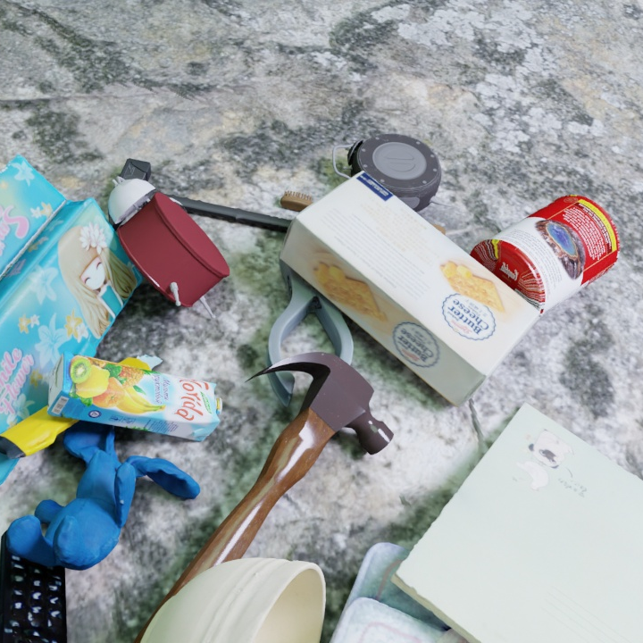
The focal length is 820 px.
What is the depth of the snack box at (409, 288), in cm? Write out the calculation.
Edges: (308, 206), (499, 364)
Real span ≈ 21.5 cm
Span in the image = sqrt((499 - 308)^2 + (364 - 206)^2) = 248 px
Depth = focal length * real span / span in the image = 820 * 21.5 / 248 = 71.1 cm
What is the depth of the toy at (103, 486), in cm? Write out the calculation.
Edges: (110, 425), (28, 560)
Real span ≈ 10.6 cm
Span in the image = sqrt((110 - 28)^2 + (560 - 425)^2) = 158 px
Depth = focal length * real span / span in the image = 820 * 10.6 / 158 = 55.0 cm
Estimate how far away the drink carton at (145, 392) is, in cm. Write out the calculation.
Edges: (51, 382), (220, 412)
Real span ≈ 12.8 cm
Span in the image = sqrt((220 - 51)^2 + (412 - 382)^2) = 172 px
Depth = focal length * real span / span in the image = 820 * 12.8 / 172 = 61.0 cm
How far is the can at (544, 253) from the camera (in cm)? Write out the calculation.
Edges: (499, 279), (608, 213)
Real span ≈ 11.7 cm
Span in the image = sqrt((608 - 499)^2 + (279 - 213)^2) = 127 px
Depth = focal length * real span / span in the image = 820 * 11.7 / 127 = 75.5 cm
